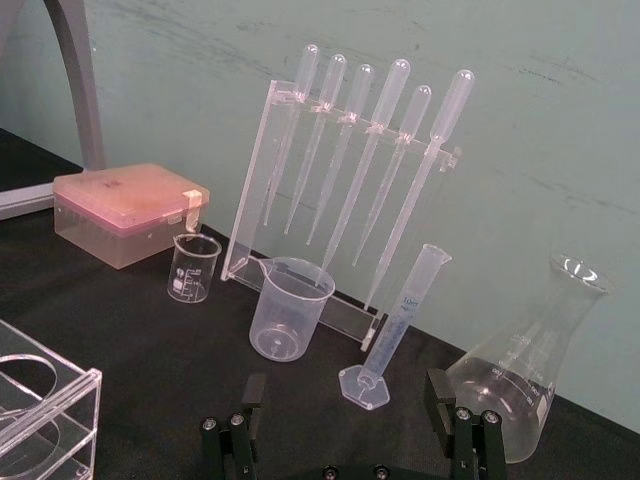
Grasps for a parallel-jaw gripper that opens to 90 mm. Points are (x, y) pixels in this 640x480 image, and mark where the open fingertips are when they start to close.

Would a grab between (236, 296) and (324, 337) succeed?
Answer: Yes

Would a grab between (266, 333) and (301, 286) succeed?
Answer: No

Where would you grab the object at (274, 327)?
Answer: [[235, 288], [335, 323]]

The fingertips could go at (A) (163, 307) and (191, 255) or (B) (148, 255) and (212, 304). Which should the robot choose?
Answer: B

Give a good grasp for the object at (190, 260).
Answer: [[168, 249], [217, 301]]

